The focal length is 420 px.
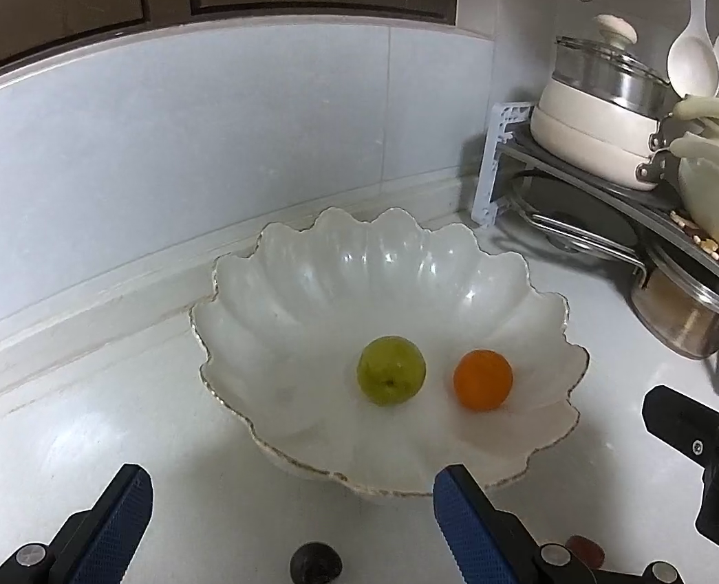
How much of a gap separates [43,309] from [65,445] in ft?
0.404

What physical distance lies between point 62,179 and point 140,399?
18.6 centimetres

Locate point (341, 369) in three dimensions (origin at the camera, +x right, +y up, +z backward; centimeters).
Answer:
(-1.4, -6.0, -32.4)

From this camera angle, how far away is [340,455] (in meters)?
0.259

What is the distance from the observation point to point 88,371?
1.005ft

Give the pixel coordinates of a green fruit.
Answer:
(390, 369)

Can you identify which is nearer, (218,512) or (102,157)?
(218,512)

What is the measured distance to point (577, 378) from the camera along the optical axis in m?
0.261

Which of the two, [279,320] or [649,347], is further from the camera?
[649,347]

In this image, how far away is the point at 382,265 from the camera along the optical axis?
0.396 m

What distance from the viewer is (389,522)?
236 millimetres

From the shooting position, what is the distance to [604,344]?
15.49 inches

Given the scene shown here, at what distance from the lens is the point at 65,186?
259 millimetres

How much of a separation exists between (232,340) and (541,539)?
0.261 meters

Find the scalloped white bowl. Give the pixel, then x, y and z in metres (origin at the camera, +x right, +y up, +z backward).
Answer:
[297,301], at (-0.053, -0.008, -0.363)

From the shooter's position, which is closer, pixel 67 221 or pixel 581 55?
pixel 67 221

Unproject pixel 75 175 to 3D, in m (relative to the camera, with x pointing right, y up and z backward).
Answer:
(-0.209, 0.098, -0.261)

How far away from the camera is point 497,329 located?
1.169 feet

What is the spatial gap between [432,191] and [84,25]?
429 mm
